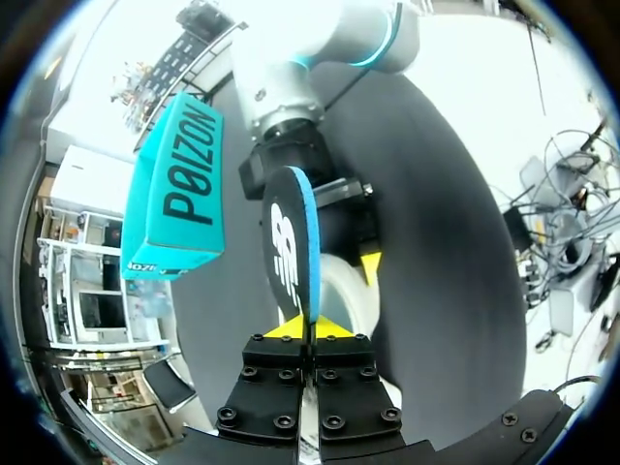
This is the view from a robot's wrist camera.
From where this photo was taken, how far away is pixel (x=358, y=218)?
about 20.1 centimeters
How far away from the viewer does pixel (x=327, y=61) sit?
about 32.0 centimeters
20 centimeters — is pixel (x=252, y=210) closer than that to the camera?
no
